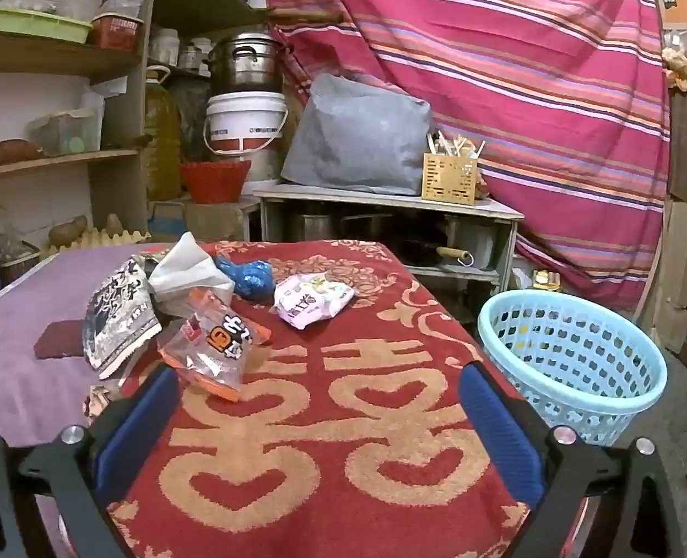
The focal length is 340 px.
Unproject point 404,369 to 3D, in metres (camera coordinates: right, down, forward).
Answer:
(0.055, 0.081, 0.294)

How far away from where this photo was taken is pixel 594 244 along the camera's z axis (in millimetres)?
1145

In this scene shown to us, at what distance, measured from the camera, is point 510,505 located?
152 millimetres

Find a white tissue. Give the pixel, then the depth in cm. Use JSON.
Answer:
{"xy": [189, 272], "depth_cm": 32.1}

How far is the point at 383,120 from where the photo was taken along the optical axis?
905mm

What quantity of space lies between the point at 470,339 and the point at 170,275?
12.25 inches

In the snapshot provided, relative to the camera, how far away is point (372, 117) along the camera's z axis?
35.86 inches

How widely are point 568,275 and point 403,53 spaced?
1121 millimetres

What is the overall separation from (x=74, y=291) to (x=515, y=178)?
4.368 feet

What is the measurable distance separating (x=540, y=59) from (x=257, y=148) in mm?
1160

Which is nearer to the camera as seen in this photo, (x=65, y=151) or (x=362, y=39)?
(x=65, y=151)

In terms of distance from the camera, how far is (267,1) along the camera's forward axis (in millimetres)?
1063

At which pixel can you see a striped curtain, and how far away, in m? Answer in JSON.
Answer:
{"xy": [481, 41], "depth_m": 0.968}

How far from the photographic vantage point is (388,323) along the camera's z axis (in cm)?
37.3

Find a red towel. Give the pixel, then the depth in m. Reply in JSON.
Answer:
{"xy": [316, 454], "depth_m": 0.199}

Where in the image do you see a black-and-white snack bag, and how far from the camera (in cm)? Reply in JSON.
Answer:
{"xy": [118, 316], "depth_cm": 25.7}

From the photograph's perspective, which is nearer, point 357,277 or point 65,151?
point 357,277

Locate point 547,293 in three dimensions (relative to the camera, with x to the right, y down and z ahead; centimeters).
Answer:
(28.8, 2.4, 41.7)

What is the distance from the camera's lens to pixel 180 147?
44.19 inches

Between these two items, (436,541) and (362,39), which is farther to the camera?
(362,39)

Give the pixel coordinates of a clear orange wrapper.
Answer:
(211, 349)

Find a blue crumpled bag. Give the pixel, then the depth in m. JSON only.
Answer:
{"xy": [247, 277], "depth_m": 0.387}

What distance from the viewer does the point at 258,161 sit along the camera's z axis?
3.628ft
